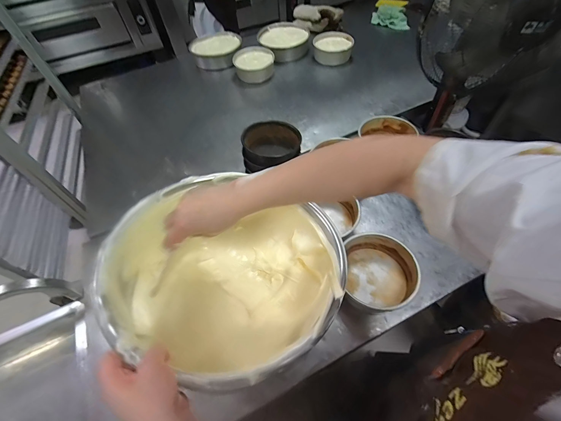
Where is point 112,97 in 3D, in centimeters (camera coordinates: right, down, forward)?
(-89.2, -60.1, 143.8)

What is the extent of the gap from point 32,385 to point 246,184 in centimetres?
88.7

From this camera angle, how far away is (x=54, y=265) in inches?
57.09

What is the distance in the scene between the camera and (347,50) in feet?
4.184

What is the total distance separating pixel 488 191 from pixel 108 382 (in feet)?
1.346

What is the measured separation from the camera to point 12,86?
1.002 m

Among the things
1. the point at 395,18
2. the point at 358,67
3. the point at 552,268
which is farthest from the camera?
the point at 395,18

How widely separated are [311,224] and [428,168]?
258 millimetres

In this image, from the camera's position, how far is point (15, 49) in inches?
41.48

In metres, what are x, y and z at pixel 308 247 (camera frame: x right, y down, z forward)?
(0.053, 0.070, 0.503)

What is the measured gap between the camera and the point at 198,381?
0.306 metres

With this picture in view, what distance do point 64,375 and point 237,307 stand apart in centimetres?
65.5

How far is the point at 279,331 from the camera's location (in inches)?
17.61

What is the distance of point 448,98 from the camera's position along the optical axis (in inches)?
39.64

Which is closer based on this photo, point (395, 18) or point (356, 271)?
point (356, 271)

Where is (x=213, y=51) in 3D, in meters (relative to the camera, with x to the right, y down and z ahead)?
(-0.332, -0.790, 1.348)

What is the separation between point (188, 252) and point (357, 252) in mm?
435

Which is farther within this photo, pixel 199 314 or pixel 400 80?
pixel 400 80

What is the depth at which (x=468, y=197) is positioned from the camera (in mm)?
240

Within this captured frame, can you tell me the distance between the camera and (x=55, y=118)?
117.0cm

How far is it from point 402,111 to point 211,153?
77.5cm

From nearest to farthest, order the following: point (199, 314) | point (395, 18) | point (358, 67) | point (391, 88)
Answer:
1. point (199, 314)
2. point (391, 88)
3. point (358, 67)
4. point (395, 18)

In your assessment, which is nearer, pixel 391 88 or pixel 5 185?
pixel 391 88
